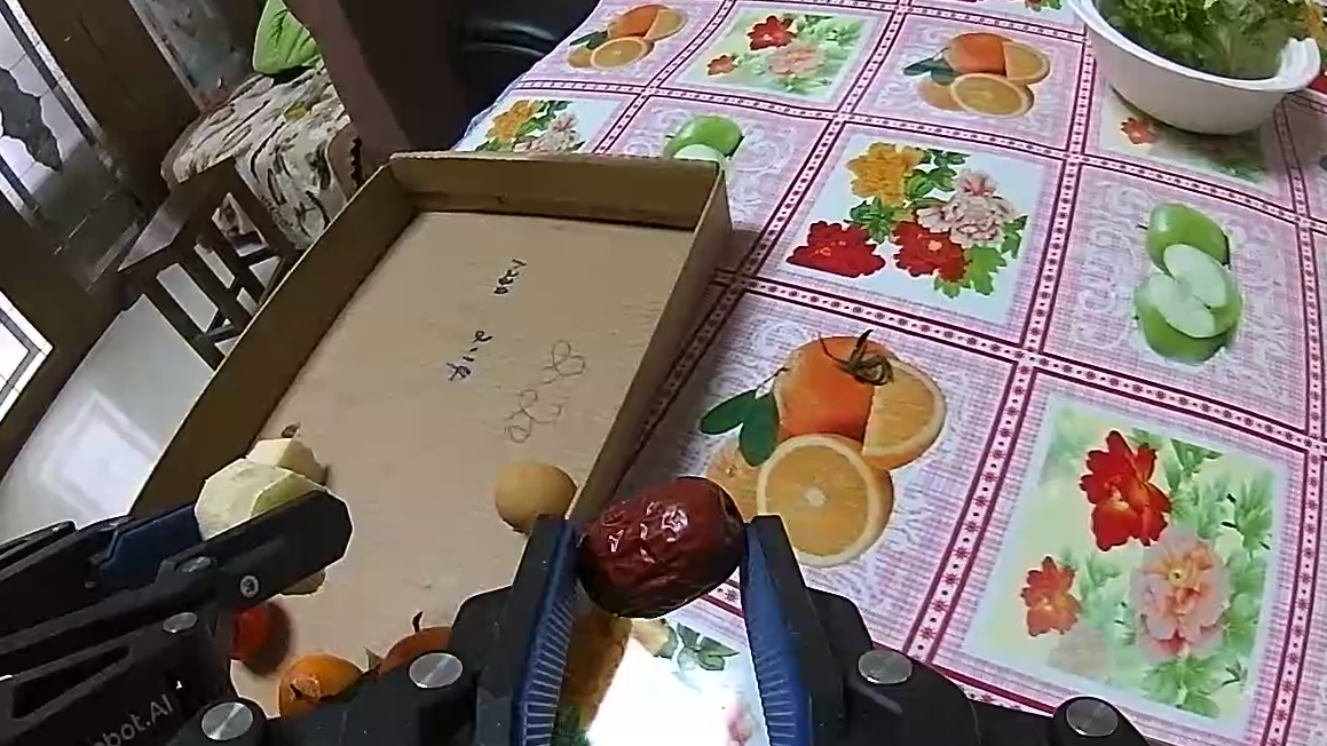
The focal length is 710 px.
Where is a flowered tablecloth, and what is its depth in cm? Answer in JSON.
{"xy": [1150, 368], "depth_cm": 21.2}
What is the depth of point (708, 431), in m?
0.256
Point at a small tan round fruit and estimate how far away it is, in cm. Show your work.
Location: (534, 487)
Endpoints: (494, 507), (570, 476)
Size in the image = sqrt((570 - 494)^2 + (507 - 476)^2) = 82 px
True size ≈ 2.8 cm
Depth = focal length * true size / size in the image = 710 * 2.8 / 82 = 24.2 cm
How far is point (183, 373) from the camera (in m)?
1.959
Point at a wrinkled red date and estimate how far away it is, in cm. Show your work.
Location: (657, 547)
Endpoints: (637, 495), (688, 604)
Size in the image = sqrt((688 - 637)^2 + (604 - 495)^2) = 120 px
True size ≈ 2.1 cm
Depth = focal length * true size / size in the image = 710 * 2.1 / 120 = 12.4 cm
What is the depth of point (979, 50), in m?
0.355
